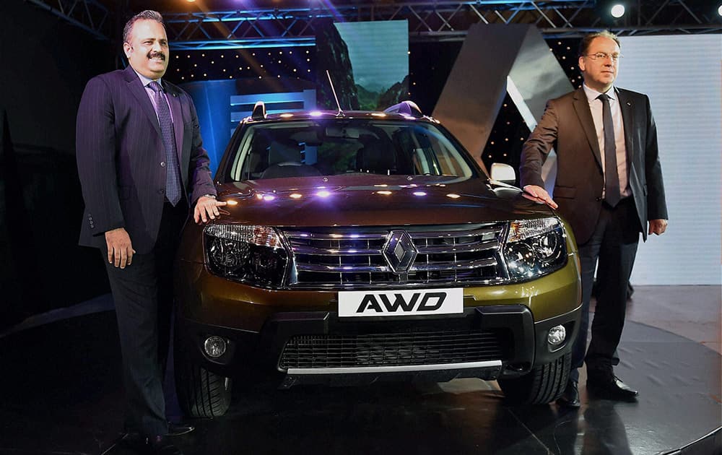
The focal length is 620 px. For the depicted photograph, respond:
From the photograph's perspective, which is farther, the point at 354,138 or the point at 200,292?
the point at 354,138

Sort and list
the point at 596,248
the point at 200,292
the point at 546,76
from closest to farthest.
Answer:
the point at 200,292 < the point at 596,248 < the point at 546,76

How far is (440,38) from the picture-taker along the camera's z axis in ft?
24.5

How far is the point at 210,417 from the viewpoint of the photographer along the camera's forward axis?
2.51 m

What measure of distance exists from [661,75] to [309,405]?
16.6 feet

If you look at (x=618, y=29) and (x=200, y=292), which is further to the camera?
(x=618, y=29)

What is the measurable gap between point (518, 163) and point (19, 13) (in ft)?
18.5

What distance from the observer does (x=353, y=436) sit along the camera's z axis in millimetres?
2359

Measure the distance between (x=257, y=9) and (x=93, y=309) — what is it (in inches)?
153

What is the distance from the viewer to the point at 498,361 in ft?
6.84

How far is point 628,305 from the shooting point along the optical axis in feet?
17.6

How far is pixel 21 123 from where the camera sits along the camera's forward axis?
496 centimetres

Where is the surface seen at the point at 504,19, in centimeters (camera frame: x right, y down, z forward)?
(179, -260, 771)

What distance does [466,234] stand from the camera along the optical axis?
80.2 inches

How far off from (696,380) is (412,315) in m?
1.94

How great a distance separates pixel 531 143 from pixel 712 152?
13.1 feet

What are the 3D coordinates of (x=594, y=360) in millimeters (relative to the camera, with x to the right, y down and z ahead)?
(1104, 630, 2924)

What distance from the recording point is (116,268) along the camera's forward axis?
218 cm

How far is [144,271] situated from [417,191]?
3.40 ft

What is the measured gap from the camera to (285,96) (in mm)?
7574

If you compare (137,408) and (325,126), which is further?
(325,126)

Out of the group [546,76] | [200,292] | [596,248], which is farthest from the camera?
[546,76]

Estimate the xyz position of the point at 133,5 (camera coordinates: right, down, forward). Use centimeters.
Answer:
(-264, -258, 718)
